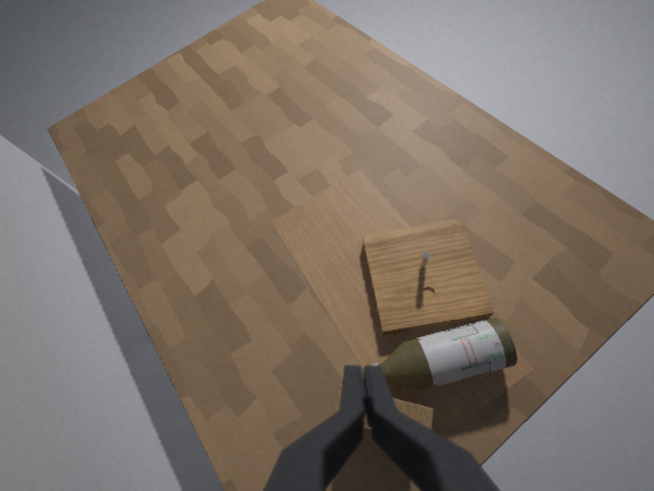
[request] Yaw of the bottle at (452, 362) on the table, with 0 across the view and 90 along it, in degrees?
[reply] About 13°
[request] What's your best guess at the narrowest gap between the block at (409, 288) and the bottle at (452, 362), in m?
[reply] About 0.01 m
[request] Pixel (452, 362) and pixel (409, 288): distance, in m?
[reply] About 0.13 m
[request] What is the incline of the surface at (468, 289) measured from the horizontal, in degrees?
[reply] About 0°
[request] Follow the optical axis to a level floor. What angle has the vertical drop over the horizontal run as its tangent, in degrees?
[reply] About 63°
